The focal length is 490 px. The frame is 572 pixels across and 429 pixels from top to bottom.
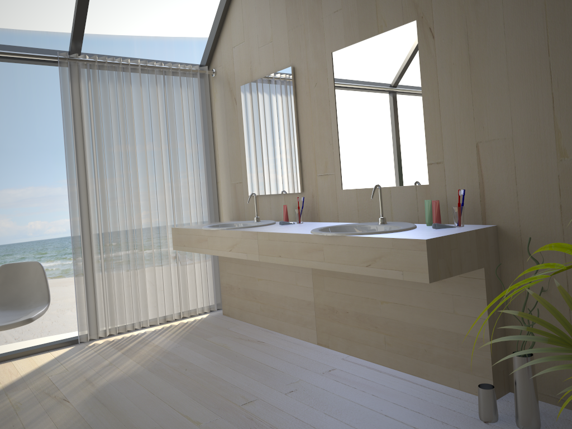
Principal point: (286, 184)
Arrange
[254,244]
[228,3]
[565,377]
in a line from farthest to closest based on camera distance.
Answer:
1. [228,3]
2. [254,244]
3. [565,377]

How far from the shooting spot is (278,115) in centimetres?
354

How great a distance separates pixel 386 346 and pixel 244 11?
8.72 feet

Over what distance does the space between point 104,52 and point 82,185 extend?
1103 cm

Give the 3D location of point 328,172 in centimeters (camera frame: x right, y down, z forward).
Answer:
(27, -8, 319)

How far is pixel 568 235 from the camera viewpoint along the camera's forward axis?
205cm

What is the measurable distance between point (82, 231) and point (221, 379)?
5.28 ft

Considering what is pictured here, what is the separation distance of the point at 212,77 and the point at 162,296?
1891 mm

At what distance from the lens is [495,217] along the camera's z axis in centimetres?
230

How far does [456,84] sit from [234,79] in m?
2.07

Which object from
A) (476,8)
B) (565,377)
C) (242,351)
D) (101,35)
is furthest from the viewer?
(101,35)

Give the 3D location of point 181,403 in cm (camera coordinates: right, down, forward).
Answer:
(-51, 108, 243)

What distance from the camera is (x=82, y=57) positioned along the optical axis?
3621 millimetres

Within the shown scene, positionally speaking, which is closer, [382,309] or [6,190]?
[382,309]

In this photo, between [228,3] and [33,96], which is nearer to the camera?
[228,3]

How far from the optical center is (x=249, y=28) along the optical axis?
150 inches

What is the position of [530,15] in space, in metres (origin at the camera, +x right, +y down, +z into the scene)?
(1.05, -0.72, 2.12)

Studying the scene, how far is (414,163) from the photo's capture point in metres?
2.65

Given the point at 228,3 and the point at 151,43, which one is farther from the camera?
the point at 151,43

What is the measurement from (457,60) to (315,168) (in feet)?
3.91

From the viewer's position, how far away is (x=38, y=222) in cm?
1261

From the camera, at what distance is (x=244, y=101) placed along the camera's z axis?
12.7ft

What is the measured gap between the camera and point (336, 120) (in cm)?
310
